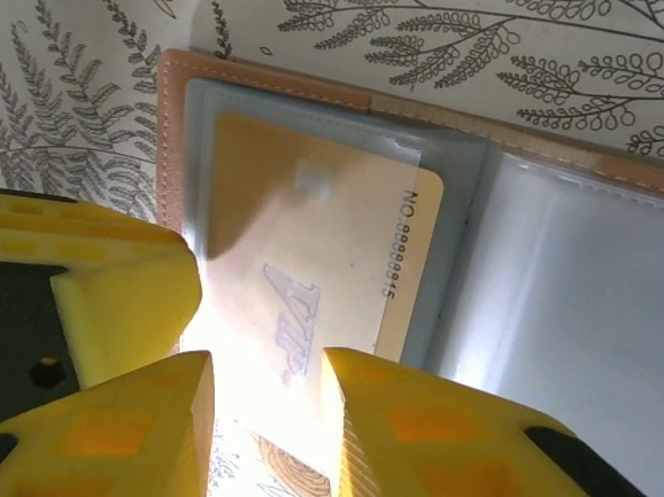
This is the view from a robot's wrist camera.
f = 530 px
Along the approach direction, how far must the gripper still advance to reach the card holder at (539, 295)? 0.7 centimetres
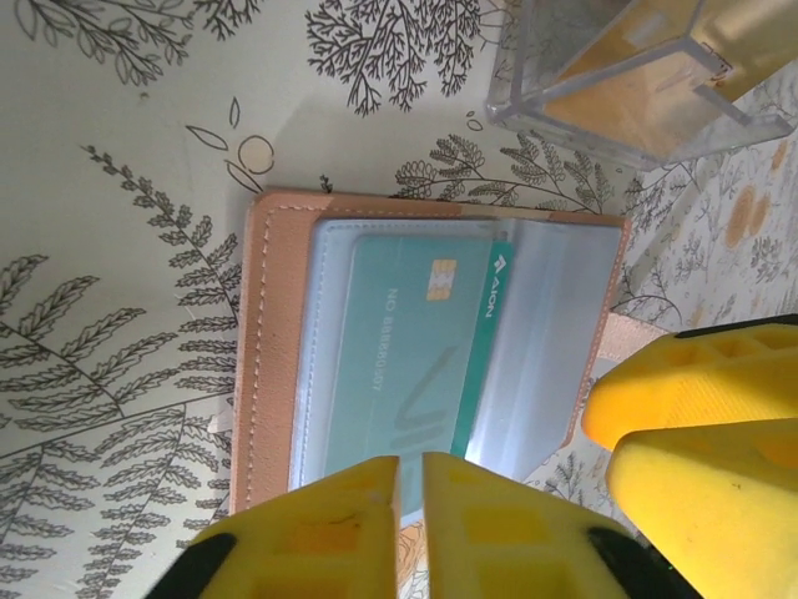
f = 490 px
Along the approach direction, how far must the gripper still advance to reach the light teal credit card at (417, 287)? 4.0 centimetres
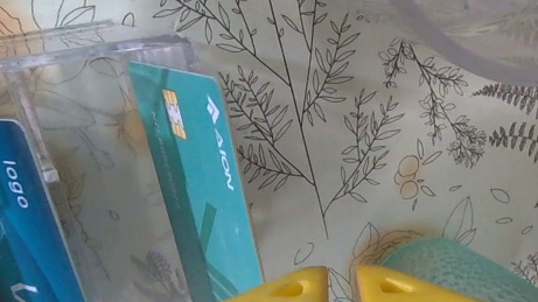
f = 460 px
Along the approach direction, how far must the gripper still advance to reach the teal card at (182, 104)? 3.1 centimetres
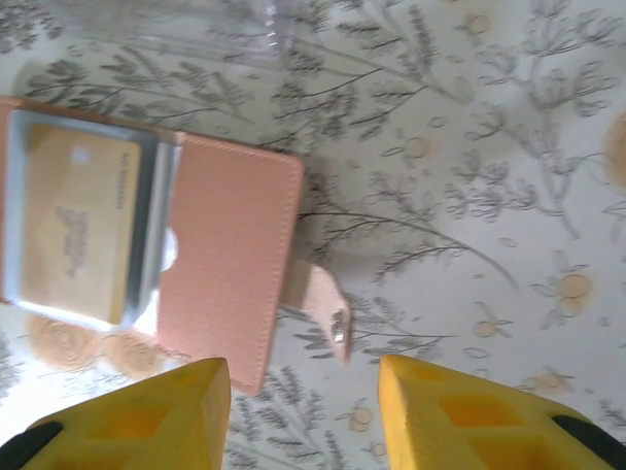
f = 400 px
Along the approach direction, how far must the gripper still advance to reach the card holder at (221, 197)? 9.1 centimetres
